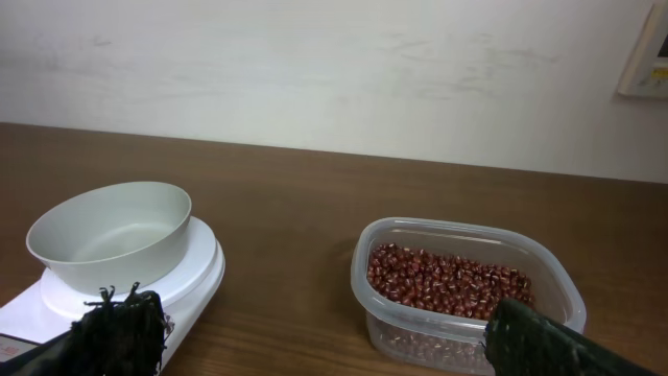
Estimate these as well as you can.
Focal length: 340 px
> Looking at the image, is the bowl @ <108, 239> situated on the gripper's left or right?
Left.
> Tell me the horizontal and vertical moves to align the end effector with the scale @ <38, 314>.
Left 23.5 cm, down 13.3 cm.
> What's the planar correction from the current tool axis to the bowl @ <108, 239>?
Left 21.7 cm, down 11.0 cm.
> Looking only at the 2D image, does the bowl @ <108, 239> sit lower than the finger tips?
No.
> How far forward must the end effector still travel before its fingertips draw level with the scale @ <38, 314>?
12.9 cm.
